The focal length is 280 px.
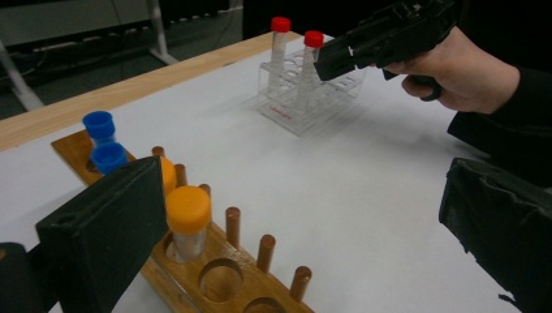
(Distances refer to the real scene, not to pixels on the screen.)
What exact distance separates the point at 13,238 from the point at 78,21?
160.7cm

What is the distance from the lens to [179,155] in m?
0.328

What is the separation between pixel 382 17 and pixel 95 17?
1.669 meters

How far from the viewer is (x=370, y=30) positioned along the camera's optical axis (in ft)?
1.025

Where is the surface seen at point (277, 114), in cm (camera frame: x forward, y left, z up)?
(38.3, -0.3, 5.8)

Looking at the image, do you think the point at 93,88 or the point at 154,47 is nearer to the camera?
the point at 93,88

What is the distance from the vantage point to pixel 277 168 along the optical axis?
0.329 meters

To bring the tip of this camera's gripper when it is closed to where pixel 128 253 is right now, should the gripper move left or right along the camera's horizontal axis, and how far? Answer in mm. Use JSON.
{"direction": "left", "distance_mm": 46}

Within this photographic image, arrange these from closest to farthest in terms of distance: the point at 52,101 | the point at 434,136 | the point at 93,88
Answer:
1. the point at 434,136
2. the point at 52,101
3. the point at 93,88

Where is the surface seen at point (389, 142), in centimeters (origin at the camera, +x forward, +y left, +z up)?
(38.4, -15.5, 1.9)

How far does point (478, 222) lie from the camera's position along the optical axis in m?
0.074

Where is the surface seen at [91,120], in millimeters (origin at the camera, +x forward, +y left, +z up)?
(173, 113, 22)

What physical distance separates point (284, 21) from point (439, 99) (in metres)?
0.199

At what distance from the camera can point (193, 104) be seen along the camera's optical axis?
0.406m

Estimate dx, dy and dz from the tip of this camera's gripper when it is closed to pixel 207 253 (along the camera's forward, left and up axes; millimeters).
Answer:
(41, 47, -45)

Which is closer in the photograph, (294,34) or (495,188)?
(495,188)

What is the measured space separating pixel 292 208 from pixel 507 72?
253 mm

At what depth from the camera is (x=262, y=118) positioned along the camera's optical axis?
39.9 centimetres

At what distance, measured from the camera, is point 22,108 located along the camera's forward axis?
131.1cm

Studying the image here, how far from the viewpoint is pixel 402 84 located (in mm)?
325

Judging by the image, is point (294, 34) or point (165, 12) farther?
point (165, 12)

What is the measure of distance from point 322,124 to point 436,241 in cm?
20.2

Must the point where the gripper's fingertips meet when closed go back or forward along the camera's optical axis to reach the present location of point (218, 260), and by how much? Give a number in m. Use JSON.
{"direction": "forward", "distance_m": 0.040}

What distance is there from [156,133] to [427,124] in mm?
385

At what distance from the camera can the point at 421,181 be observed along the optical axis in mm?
334

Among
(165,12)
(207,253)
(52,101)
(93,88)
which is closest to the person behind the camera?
(207,253)

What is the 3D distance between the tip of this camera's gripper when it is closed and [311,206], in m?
0.187
